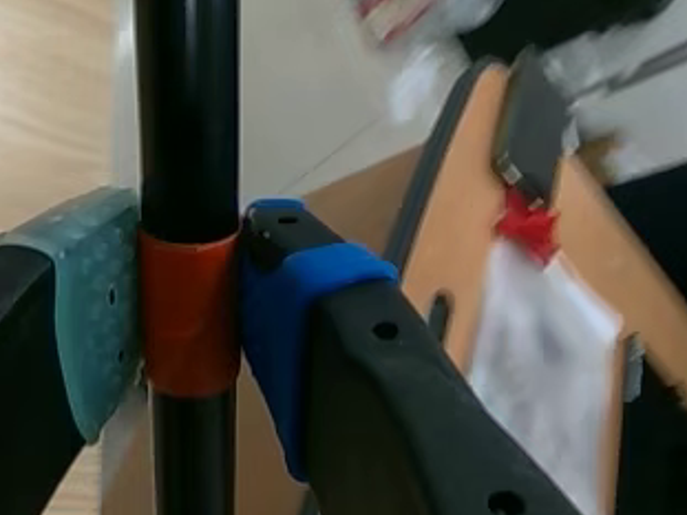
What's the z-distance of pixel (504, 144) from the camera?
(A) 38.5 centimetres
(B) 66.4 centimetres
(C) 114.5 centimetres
(B)
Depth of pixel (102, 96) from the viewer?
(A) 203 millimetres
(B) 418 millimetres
(B)
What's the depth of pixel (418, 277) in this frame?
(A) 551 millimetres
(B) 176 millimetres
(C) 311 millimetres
(A)
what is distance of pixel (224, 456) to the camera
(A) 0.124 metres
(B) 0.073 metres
(A)
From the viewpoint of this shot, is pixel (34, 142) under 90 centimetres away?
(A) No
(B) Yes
(B)
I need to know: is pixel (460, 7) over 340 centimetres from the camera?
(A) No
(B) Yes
(A)
